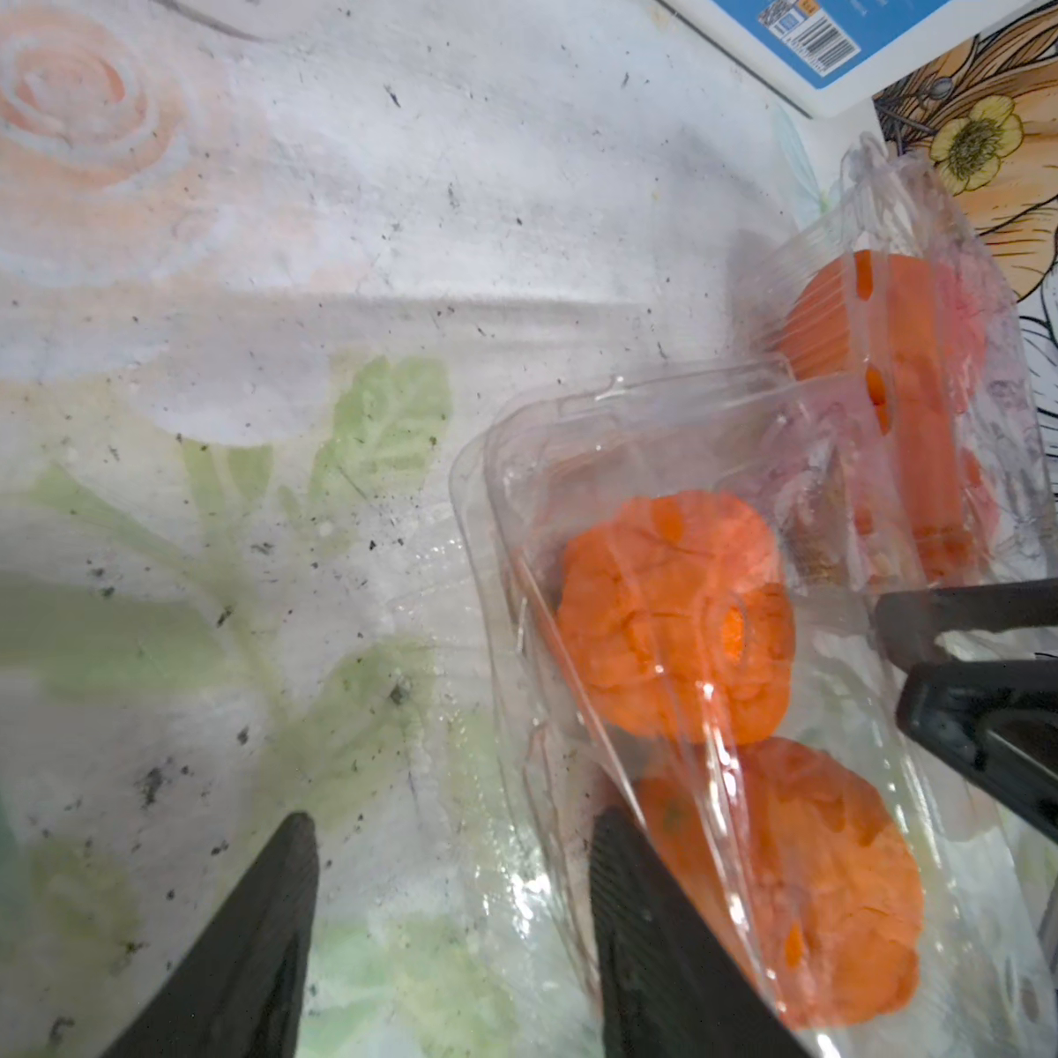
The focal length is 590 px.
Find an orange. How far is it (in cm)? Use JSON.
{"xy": [676, 629], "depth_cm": 13.1}
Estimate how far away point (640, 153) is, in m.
0.235
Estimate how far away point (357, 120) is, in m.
0.158
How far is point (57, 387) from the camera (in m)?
0.108
